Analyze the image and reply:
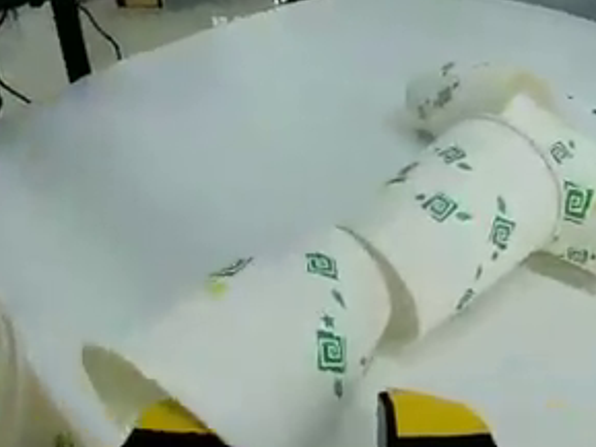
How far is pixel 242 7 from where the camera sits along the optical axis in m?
3.942

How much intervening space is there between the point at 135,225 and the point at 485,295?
0.190 metres

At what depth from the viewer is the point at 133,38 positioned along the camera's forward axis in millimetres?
3310

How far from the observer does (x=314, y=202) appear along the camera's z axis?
0.248 meters

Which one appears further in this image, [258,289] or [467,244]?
[467,244]

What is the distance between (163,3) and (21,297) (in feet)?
15.192

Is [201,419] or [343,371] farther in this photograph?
[343,371]

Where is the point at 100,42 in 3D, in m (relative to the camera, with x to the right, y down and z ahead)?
(-1.791, -1.585, 3.353)

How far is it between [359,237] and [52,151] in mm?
288

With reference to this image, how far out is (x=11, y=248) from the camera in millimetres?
224

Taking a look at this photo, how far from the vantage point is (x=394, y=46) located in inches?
18.96

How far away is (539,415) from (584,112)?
326 millimetres

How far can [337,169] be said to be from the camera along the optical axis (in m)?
0.274

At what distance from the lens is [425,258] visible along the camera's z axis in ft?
0.462

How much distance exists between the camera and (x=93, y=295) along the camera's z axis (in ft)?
0.645

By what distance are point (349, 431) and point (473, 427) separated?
0.069 m

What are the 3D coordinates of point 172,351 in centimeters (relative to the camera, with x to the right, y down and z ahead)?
(-2.9, 3.0, 9.6)

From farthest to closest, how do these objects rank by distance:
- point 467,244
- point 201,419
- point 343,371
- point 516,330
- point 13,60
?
1. point 13,60
2. point 516,330
3. point 467,244
4. point 343,371
5. point 201,419

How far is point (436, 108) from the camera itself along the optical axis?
0.258 m

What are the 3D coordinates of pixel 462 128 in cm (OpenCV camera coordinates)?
(7.2, -4.0, 17.6)

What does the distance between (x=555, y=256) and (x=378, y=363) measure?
0.117 m

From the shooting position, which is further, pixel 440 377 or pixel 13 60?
pixel 13 60

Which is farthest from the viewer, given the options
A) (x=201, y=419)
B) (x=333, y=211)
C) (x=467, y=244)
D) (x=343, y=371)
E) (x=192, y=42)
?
(x=192, y=42)
